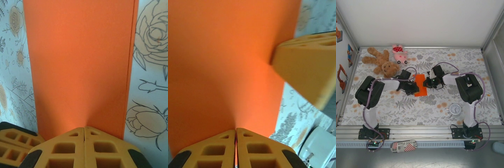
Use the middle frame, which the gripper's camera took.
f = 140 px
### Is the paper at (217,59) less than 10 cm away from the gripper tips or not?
yes

